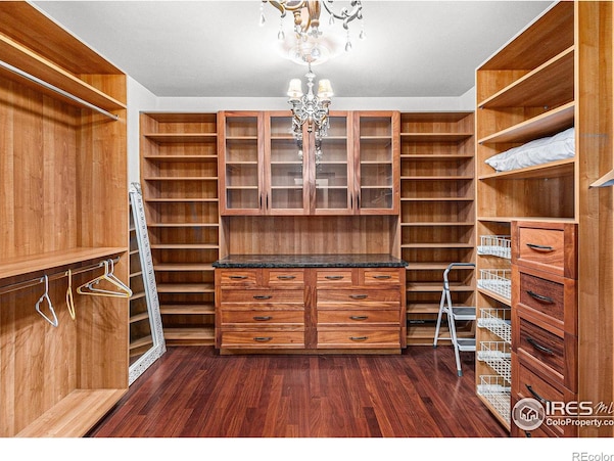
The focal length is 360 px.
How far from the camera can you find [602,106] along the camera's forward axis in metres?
1.47

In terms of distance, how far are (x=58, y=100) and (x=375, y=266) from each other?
258cm

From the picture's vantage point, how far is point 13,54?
159 centimetres

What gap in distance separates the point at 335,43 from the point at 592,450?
253 cm

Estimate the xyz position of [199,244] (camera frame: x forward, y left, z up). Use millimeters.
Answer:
(3736, 1121, -150)

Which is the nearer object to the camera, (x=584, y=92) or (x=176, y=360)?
(x=584, y=92)

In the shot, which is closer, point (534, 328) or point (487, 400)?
point (534, 328)

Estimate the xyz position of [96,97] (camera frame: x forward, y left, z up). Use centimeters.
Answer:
(215, 126, 80)

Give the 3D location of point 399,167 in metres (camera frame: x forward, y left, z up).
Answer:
(3.40, -0.89, 0.61)

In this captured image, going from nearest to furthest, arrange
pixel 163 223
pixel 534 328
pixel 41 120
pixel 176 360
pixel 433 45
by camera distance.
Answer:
1. pixel 534 328
2. pixel 41 120
3. pixel 433 45
4. pixel 176 360
5. pixel 163 223

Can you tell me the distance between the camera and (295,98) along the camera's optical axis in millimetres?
2425

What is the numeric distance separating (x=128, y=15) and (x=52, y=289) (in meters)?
1.75

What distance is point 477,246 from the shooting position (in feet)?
7.72

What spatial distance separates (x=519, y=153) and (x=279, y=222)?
236 centimetres

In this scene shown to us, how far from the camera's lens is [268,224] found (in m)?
3.79

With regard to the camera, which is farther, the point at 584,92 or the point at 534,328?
the point at 534,328

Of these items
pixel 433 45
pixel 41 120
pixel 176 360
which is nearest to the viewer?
pixel 41 120

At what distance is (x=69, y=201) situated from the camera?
7.48 ft

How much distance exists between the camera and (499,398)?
2251mm

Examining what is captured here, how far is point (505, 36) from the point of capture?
8.35 ft

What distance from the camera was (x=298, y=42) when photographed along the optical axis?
2.12 meters

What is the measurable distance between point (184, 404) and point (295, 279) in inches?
50.8

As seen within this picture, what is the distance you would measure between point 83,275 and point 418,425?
2.28m
